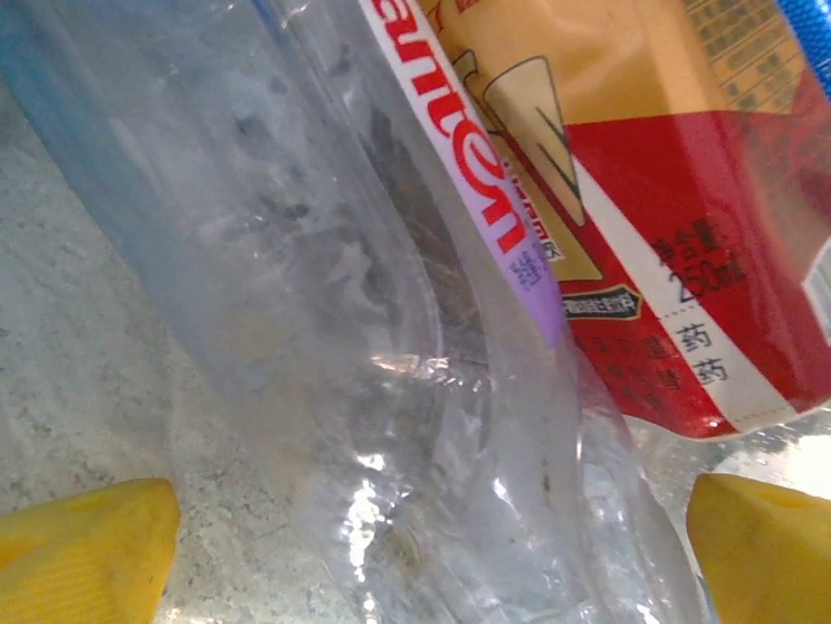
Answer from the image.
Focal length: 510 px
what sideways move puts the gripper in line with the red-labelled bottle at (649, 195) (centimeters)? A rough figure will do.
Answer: right by 3 cm
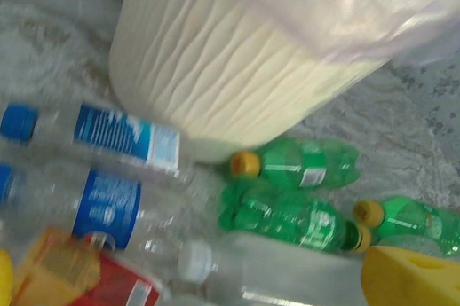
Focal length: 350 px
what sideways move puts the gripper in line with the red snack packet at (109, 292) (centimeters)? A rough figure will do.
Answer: left by 5 cm
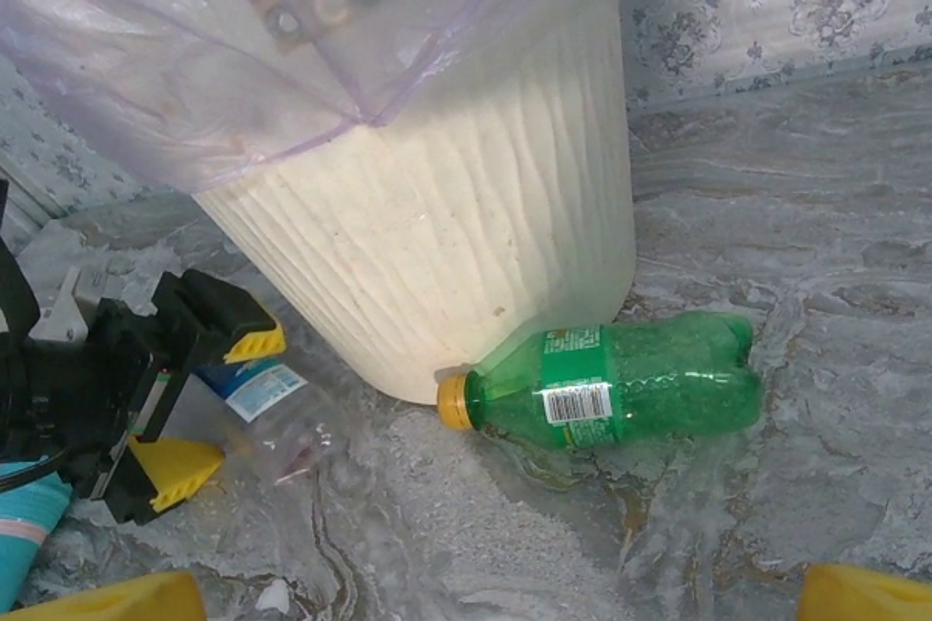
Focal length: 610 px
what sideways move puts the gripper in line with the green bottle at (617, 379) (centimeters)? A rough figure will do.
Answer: right by 6 cm
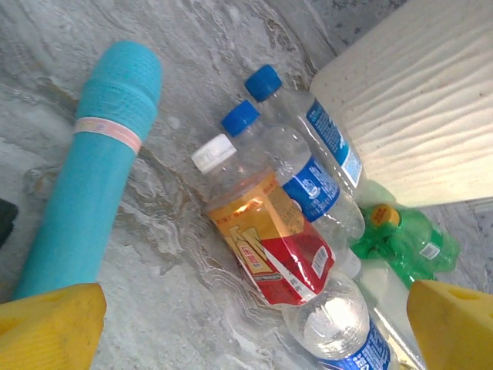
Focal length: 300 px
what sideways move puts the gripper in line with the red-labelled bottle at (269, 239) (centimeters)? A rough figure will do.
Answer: right by 1 cm
